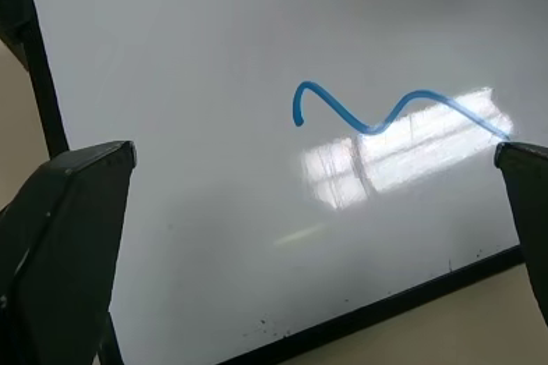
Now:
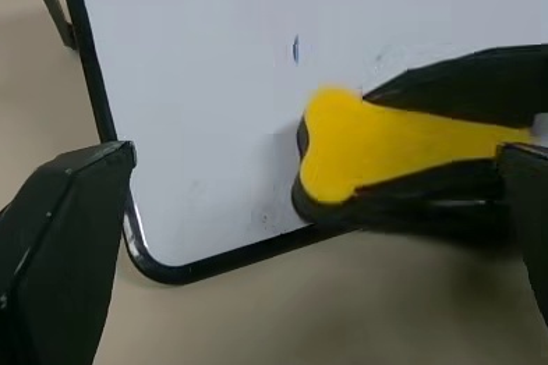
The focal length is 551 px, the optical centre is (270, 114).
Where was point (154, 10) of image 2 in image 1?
[128, 70]
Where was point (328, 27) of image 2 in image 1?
[330, 81]
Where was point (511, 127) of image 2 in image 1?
out of view
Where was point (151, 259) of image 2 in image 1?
out of view
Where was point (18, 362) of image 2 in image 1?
on the gripper
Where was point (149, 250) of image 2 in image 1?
out of view
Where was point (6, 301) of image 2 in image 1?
on the gripper
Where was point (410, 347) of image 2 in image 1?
out of view
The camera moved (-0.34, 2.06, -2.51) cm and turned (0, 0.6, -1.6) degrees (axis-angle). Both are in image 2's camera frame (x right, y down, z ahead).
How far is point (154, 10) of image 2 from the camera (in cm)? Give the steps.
Same point in image 1: (128, 70)
Lens distortion: small
Corrected for the turn = (128, 70) rotated by (0, -0.6, 1.6) degrees = (123, 66)
Disparity in y = 66 − 10 = 56 px
Pixels from centre = 66 − 114 = -48 px
Depth = (focal length × move down − pixels from centre × move ahead) ÷ disparity = (551 × 2.06 − (-48) × (-2.51)) ÷ 56 = (1135.06 − 120.48) ÷ 56 = 1014.58 ÷ 56 = 18.1 cm
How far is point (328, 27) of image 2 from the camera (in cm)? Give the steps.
Same point in image 1: (330, 81)
Lens distortion: small
Corrected for the turn = (330, 81) rotated by (0, -0.6, 1.6) degrees = (325, 83)
Disparity in y = 83 − 27 = 56 px
Pixels from centre = 83 − 114 = -31 px
Depth = (focal length × move down − pixels from centre × move ahead) ÷ disparity = (551 × 2.06 − (-31) × (-2.51)) ÷ 56 = (1135.06 − 77.81) ÷ 56 = 1057.25 ÷ 56 = 18.9 cm
